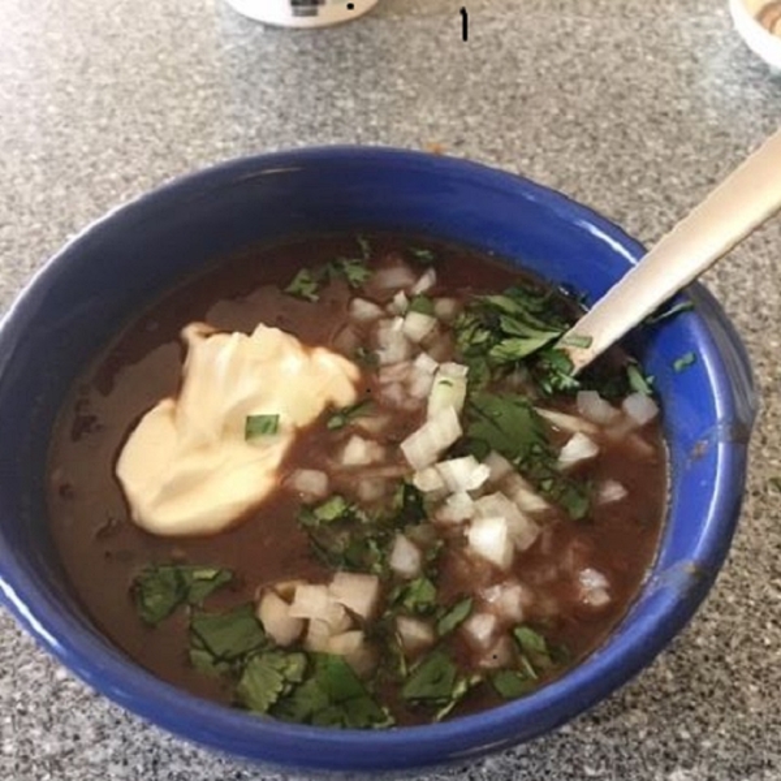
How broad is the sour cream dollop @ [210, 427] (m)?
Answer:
Around 0.039 m.
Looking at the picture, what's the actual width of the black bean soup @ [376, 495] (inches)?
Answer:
Around 5.1 in.
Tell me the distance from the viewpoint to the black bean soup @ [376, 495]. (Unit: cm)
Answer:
Around 46.6 cm.
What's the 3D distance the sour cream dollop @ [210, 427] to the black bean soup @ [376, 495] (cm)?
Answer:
Around 4.0 cm.
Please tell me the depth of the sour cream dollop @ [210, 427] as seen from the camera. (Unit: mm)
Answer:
Around 477 mm.
